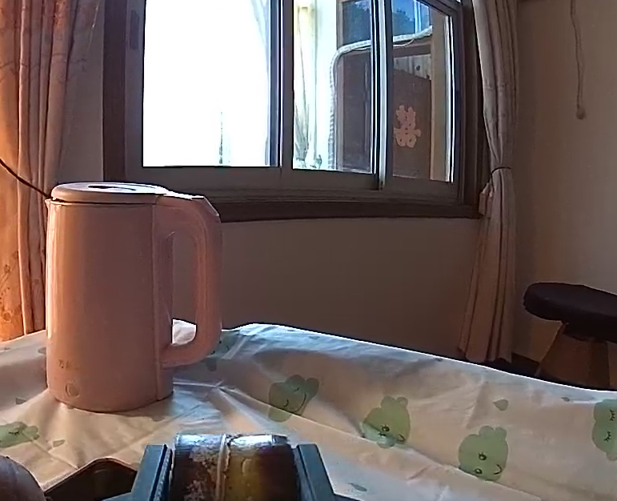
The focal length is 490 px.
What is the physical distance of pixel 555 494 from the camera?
0.328 metres

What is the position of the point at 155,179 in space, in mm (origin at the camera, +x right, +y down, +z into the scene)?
(-411, -202, 1295)

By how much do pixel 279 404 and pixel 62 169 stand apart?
0.828m

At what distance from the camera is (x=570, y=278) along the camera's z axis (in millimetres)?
2296

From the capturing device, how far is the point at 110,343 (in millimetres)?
430

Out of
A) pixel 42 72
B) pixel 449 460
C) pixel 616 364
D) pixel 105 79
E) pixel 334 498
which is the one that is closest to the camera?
pixel 334 498

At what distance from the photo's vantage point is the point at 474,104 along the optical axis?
2.281 metres

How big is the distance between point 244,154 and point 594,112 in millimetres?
1831

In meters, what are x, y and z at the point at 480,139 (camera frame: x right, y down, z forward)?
(0.859, -0.565, 2.301)

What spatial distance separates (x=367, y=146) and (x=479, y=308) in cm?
98.0

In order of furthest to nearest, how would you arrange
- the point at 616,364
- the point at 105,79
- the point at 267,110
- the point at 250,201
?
the point at 616,364
the point at 267,110
the point at 250,201
the point at 105,79

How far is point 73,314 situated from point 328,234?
128.7cm

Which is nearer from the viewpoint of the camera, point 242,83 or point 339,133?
point 242,83

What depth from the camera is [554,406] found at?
383mm

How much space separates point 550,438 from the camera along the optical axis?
362mm

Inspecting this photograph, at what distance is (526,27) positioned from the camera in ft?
7.671

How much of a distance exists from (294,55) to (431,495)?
1.498 m

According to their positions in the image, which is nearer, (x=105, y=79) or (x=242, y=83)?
(x=105, y=79)

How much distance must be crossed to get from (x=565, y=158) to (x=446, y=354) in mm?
1195

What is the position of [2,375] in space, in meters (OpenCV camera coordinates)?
(-0.325, 0.126, 0.438)

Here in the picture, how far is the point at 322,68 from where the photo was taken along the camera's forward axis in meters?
1.745

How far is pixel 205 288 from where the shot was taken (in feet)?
1.469

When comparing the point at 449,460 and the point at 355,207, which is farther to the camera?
the point at 355,207
